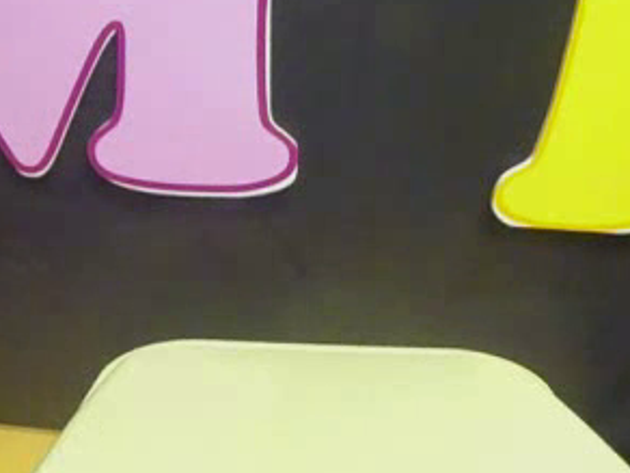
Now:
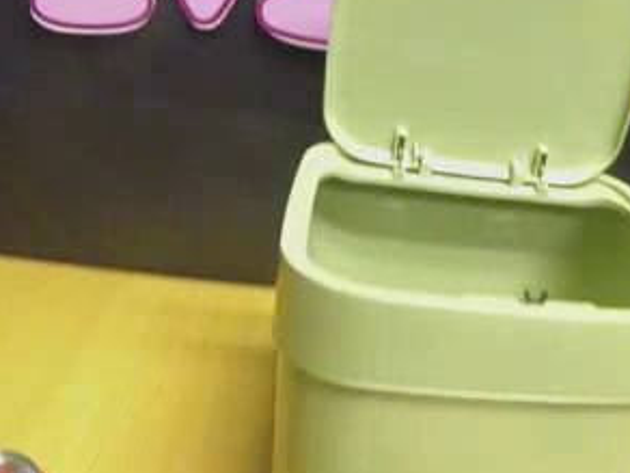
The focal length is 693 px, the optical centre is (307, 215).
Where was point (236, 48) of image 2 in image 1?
[76, 196]
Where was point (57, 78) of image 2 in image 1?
out of view
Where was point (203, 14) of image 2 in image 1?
[28, 159]
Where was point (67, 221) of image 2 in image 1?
out of view
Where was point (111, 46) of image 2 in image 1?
out of view
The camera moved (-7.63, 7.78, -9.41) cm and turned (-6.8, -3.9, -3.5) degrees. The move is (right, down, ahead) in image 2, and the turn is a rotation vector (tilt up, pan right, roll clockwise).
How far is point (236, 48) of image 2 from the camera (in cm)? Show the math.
In image 1: (76, 196)
Lens distortion: too large to triangulate
Depth by eye ≈ 59.7 cm
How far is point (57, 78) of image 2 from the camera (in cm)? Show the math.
In image 1: out of view, so can't triangulate
Depth by eye ≈ 61.8 cm
